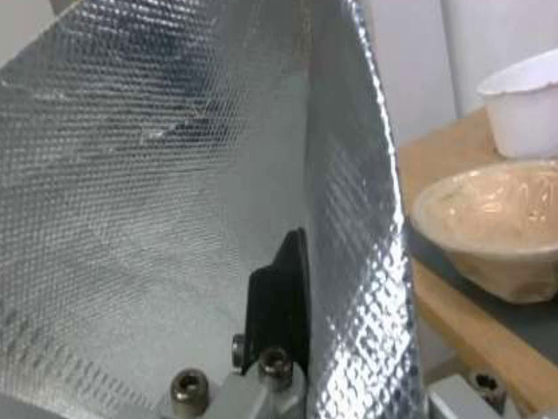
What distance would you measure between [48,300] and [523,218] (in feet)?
1.425

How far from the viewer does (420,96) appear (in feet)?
4.503

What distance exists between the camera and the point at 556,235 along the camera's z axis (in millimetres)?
401

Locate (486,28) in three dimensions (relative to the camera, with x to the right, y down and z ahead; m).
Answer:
(0.574, -0.375, 1.225)

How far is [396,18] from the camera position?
4.304 feet

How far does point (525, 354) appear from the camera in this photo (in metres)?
0.339

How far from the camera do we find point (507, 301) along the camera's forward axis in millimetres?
387

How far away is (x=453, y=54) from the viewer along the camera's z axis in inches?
54.96

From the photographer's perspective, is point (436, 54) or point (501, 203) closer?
point (501, 203)

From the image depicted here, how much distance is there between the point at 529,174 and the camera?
443 mm

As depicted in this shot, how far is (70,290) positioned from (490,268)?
0.327m

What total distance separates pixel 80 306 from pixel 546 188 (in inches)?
16.66

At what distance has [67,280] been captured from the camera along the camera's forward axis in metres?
0.165

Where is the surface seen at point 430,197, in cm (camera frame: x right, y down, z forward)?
(16.8, -0.9, 48.5)

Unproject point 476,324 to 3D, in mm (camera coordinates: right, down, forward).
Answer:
(178, 78, 389)

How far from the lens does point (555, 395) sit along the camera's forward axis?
297mm

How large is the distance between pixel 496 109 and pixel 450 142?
184mm

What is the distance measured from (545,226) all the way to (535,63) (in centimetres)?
43.9

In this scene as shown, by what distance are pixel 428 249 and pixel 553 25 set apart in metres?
0.737
